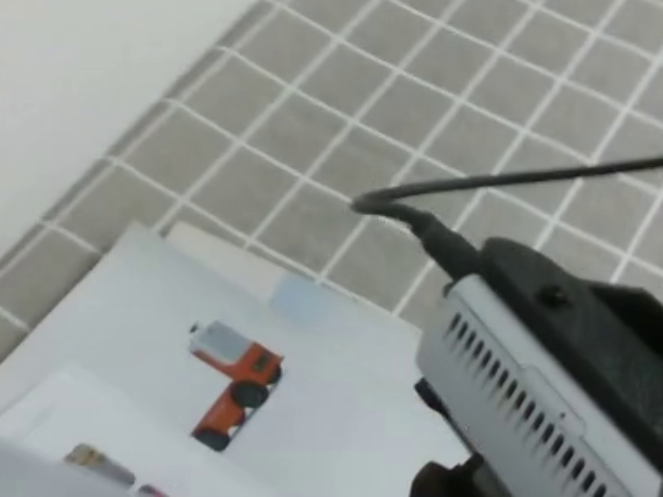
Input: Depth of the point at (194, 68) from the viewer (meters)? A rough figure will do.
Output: It's roughly 0.60 meters from the lens.
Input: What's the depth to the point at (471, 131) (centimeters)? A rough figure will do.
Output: The camera is 60 centimeters from the point at (471, 131).
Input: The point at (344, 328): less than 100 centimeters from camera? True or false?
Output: True
